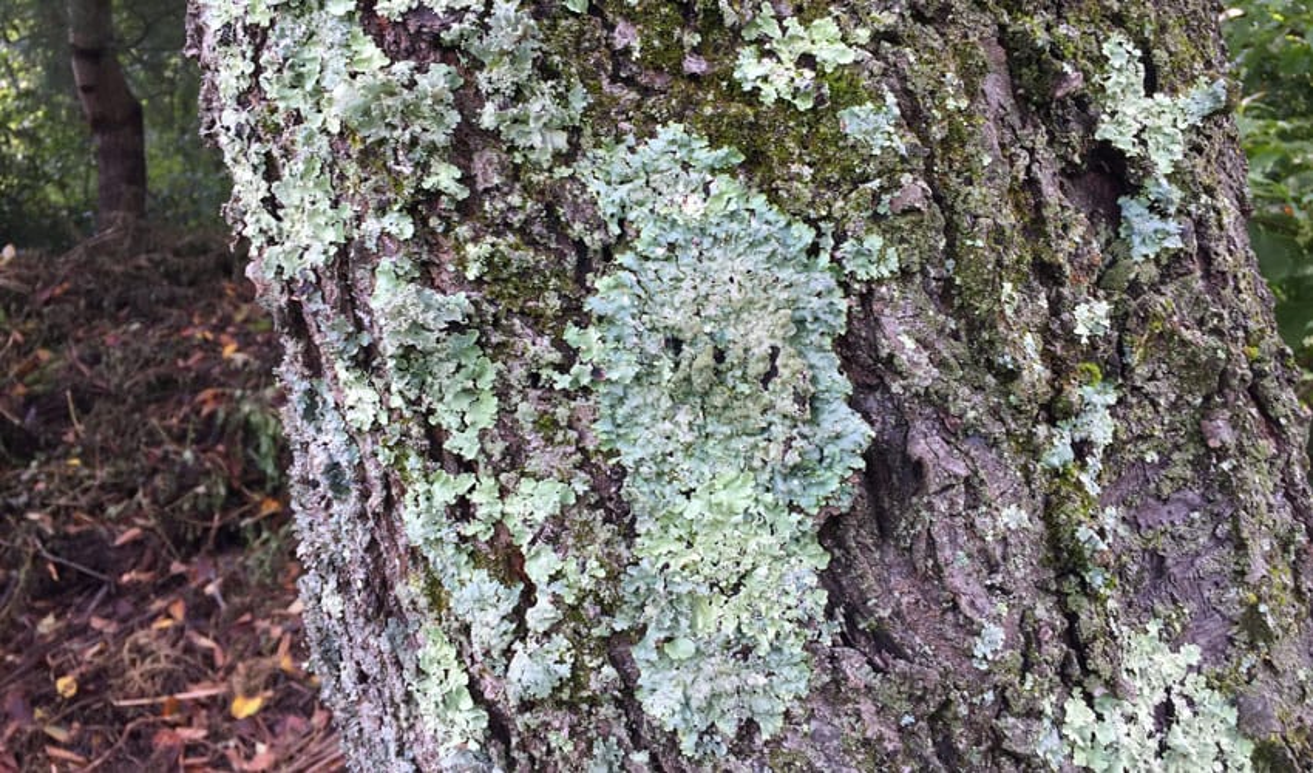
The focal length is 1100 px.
(1) How wide does the grey lichen crust near (715,432) measure?
(A) 5.9 centimetres
(B) 9.2 centimetres
(C) 14.3 centimetres
(D) 22.2 centimetres
Solution: B
(2) How much does the grey lichen crust near (715,432) measure along its longest side?
(A) 11.6 centimetres
(B) 21.5 centimetres
Solution: B
